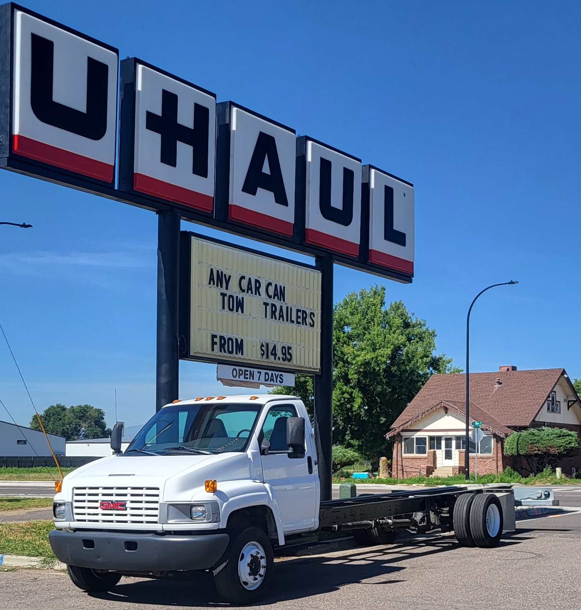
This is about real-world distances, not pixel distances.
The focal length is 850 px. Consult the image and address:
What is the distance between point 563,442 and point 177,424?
40392 millimetres

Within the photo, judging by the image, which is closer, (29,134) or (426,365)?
(29,134)

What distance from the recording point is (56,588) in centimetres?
1045

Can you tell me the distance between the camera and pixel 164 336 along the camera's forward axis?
14328 mm

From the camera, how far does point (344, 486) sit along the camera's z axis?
17.7 m

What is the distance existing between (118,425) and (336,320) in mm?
56877

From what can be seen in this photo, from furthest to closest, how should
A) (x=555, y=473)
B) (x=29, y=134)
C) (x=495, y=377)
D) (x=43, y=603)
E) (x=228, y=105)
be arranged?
(x=495, y=377) → (x=555, y=473) → (x=228, y=105) → (x=29, y=134) → (x=43, y=603)

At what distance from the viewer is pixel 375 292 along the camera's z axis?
6969 centimetres

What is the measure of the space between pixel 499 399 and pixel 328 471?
42.3m

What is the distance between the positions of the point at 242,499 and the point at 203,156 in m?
7.51

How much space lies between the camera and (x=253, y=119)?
53.2 feet

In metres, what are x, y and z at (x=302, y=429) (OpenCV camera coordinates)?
(0.14, 1.48, 10.09)

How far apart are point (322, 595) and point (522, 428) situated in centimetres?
4561

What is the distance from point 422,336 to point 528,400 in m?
17.9

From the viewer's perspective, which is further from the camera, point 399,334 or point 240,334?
point 399,334

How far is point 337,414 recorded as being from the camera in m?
65.2

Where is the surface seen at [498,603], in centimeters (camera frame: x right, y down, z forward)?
(227, 326, 927)

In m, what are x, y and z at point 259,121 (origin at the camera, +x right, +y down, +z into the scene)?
(-0.60, -3.53, 16.34)

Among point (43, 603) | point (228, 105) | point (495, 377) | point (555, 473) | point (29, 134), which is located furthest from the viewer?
point (495, 377)

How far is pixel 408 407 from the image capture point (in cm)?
5862

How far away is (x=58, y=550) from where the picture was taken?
31.0 ft

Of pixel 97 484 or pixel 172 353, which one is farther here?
pixel 172 353

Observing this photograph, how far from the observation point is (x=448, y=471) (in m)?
53.5
